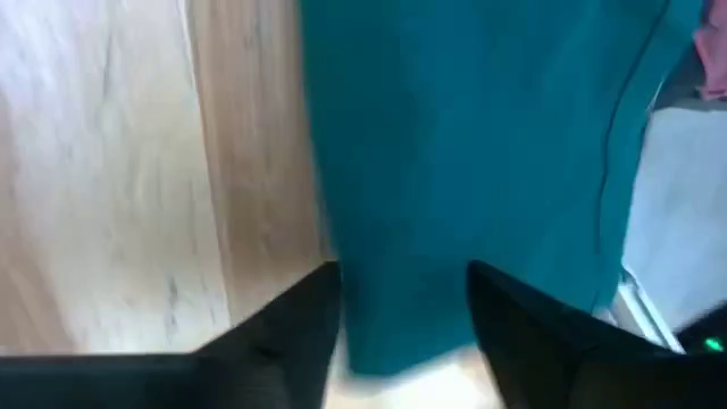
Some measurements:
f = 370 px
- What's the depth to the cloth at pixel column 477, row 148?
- 11.5 centimeters
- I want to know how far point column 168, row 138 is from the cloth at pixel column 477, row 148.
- 8.6 centimeters
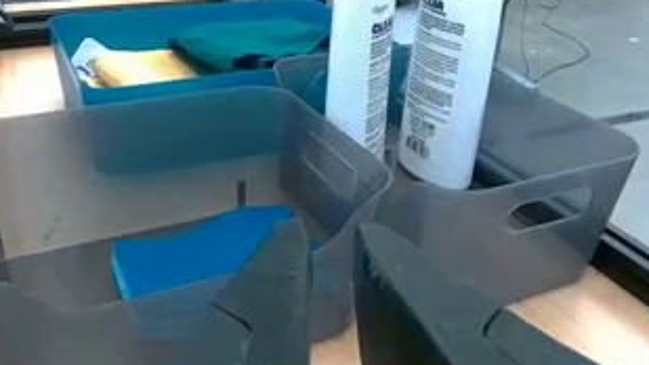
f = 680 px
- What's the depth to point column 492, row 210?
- 33.0 centimeters
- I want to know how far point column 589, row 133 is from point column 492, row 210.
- 9.9 centimeters
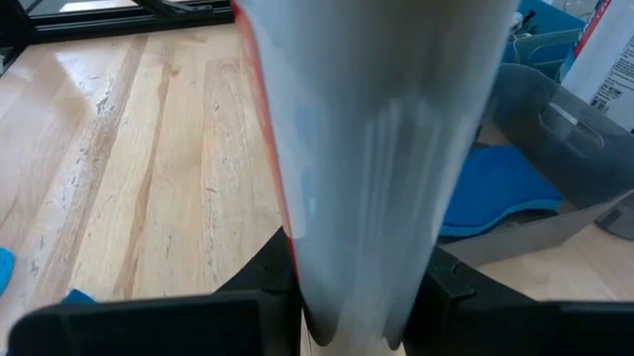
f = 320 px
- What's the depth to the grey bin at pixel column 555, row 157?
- 25.9 centimeters
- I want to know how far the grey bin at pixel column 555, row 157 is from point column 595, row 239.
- 7.0 centimeters
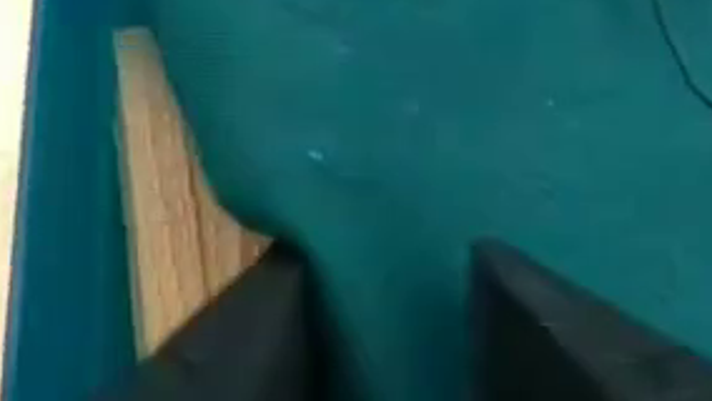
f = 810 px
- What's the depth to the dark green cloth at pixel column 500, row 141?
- 13.1 centimeters
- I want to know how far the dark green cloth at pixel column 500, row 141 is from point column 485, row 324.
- 4.1 centimeters
